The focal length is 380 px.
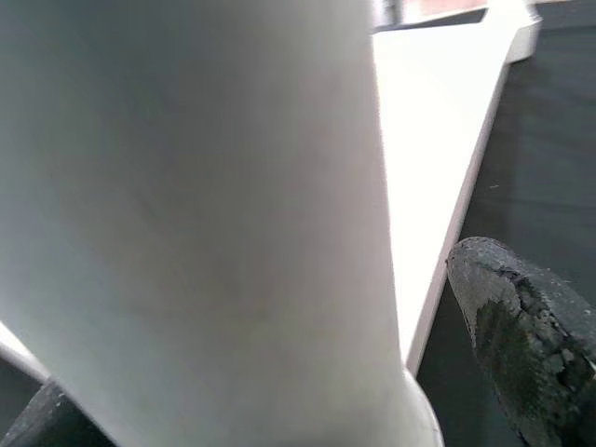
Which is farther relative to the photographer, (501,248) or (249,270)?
(501,248)

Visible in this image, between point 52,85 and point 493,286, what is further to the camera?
point 493,286

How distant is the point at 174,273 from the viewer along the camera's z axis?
1.76 inches

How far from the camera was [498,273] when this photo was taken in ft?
0.215

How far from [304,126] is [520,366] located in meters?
0.059

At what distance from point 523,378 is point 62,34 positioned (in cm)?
8.6

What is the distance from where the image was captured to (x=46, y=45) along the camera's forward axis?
3.7cm

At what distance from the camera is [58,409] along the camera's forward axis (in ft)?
0.211

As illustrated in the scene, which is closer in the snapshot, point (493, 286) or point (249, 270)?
point (249, 270)

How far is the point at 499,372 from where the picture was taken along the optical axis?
74mm

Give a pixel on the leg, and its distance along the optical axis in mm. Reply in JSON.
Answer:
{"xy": [204, 213], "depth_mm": 45}

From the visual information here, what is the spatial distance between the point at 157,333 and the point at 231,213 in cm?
1.8

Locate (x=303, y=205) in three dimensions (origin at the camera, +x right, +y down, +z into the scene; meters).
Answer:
(0.001, -0.002, 0.053)

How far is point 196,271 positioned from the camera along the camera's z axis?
4.5 centimetres

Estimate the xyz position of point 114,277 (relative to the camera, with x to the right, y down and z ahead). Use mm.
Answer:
(-21, 7, 43)

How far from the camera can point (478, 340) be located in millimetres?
80

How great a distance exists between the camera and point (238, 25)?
0.042 meters

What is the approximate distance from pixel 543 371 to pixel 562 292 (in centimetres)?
1.5
